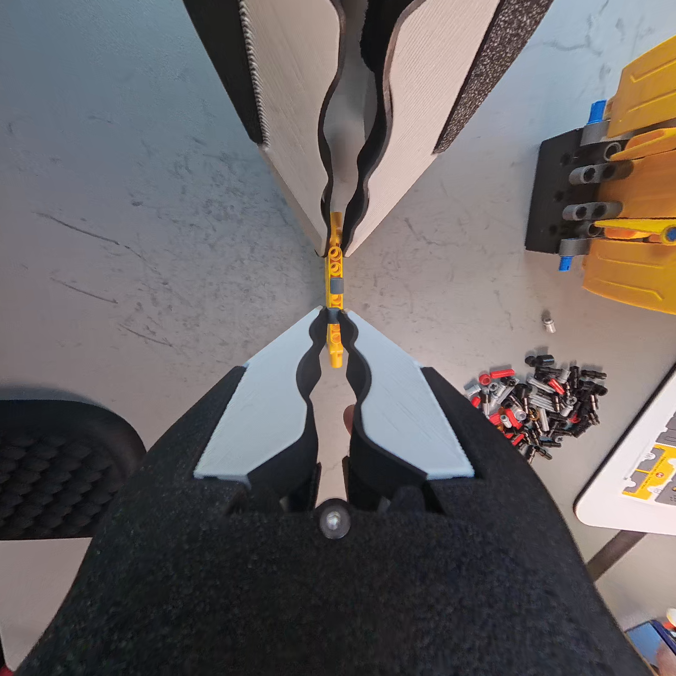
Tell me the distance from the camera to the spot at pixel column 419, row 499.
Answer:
5.8 cm.
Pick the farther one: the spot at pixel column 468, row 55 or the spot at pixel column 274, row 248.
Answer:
The spot at pixel column 274, row 248.
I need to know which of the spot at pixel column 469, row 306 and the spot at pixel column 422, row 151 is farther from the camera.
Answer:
The spot at pixel column 469, row 306.
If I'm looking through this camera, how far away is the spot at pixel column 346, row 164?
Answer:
15.5 cm.
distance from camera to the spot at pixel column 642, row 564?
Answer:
30.5 cm.
